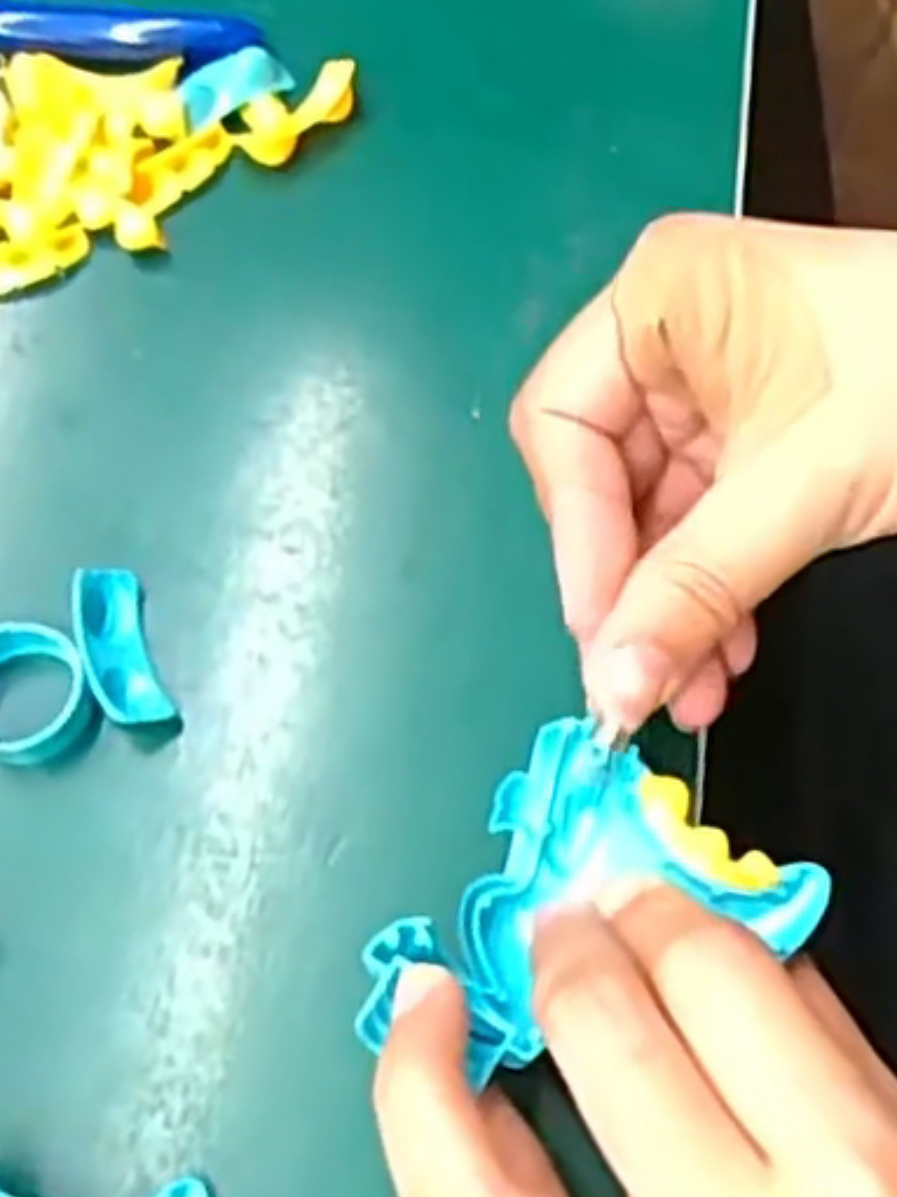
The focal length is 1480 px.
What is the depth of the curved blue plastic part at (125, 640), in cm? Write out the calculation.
Edges: (93, 568), (143, 731)
Physical size ≈ 3.3 cm
Apparent size = √((143 - 93)² + (731 - 568)²) = 170 px
Depth = focal length · physical size / apparent size = 1480 · 3.3 / 170 = 28.7 cm
